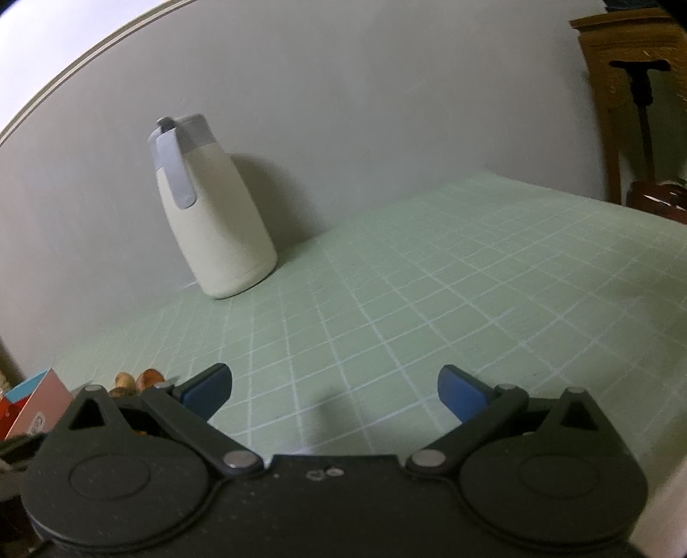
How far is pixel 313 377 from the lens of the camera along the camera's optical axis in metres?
0.229

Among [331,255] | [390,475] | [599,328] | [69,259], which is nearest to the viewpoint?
[390,475]

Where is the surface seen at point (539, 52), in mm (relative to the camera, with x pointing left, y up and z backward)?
(-483, 564, -475)

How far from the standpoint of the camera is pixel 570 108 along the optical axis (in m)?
0.538

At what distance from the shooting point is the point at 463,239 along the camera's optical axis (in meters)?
0.338

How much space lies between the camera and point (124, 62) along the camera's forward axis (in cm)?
37.4

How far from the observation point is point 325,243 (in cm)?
49.9

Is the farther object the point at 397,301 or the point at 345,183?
the point at 345,183

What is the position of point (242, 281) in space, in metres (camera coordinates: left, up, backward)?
(0.129, 0.014, -0.433)

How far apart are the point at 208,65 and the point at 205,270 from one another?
1.188 feet

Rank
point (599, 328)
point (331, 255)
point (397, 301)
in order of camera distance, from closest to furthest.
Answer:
point (599, 328)
point (397, 301)
point (331, 255)

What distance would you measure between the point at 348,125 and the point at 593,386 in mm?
520

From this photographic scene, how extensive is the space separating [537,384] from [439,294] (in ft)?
0.427

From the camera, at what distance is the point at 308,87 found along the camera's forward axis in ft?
1.524

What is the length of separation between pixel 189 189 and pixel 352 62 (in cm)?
36.8

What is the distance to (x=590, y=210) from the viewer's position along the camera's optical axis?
0.283m

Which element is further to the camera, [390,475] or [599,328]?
[599,328]

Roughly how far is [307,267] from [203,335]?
0.165 metres

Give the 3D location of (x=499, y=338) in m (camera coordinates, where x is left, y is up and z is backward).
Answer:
(-0.107, -0.031, -0.189)

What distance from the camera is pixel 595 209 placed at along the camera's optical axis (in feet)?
0.920

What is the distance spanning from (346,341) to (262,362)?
3.00 inches

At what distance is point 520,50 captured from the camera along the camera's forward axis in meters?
0.471

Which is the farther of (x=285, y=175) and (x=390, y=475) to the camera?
(x=285, y=175)
